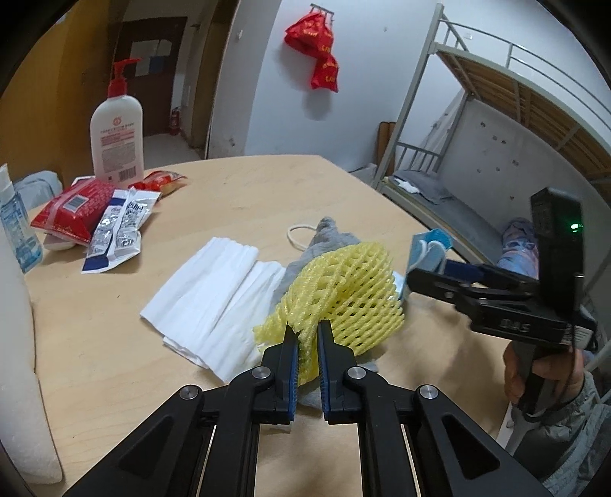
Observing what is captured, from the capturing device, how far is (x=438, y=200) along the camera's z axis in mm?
1426

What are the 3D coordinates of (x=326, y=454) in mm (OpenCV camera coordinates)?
(13, 120, 115)

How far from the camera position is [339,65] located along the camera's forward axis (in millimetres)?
1259

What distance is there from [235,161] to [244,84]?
134.4cm

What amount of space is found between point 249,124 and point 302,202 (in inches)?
51.73

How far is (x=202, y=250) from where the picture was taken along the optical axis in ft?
0.70

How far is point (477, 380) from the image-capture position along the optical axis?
6.95 inches

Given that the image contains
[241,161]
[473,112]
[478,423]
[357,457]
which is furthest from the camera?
[473,112]

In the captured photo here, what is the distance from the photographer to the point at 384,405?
0.203 feet

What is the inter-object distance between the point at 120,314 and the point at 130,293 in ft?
0.07

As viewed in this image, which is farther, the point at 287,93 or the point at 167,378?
the point at 287,93

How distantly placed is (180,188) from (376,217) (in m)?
0.31

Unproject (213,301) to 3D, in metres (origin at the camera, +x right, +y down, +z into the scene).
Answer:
(-0.073, 0.027, 0.172)

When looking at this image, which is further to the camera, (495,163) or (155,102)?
(155,102)

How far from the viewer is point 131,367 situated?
0.393 ft

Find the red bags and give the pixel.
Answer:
[314,53]

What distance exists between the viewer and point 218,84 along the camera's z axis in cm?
151.5

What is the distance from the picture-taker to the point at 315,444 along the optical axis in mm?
120
